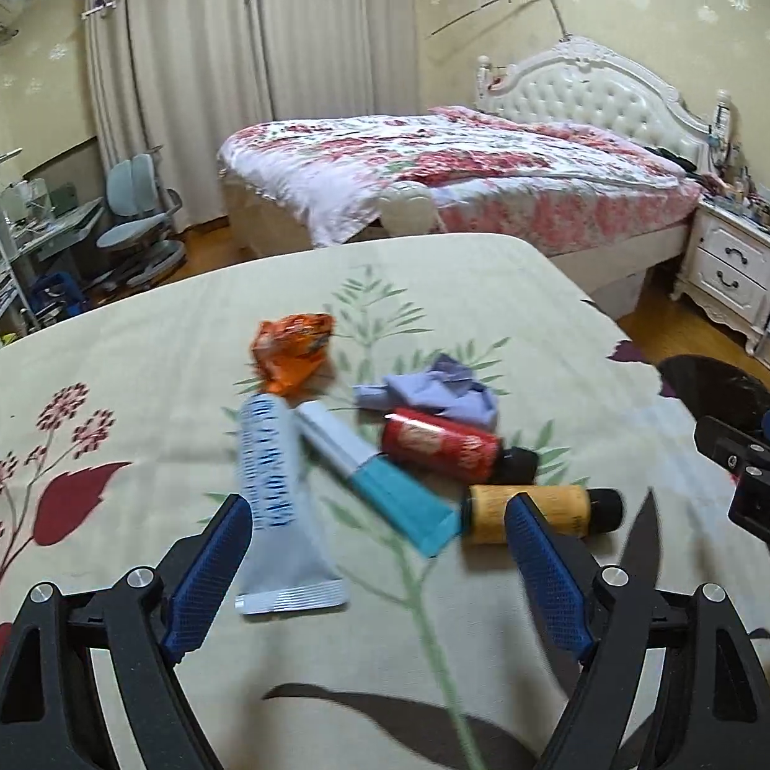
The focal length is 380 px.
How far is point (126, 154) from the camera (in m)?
1.727
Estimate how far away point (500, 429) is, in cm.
18.9
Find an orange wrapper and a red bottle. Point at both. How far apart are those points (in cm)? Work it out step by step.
Orange wrapper: pixel (286, 348), depth ≈ 19.3 cm
Red bottle: pixel (469, 454), depth ≈ 15.5 cm
Gap in the image plane ≈ 9.9 cm
Depth gap = 19.3 − 15.5 = 3.8 cm
Distance = √(gap in the image plane² + depth gap²) = √(9.9² + 3.8²) = 10.6 cm
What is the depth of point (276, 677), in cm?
11.0
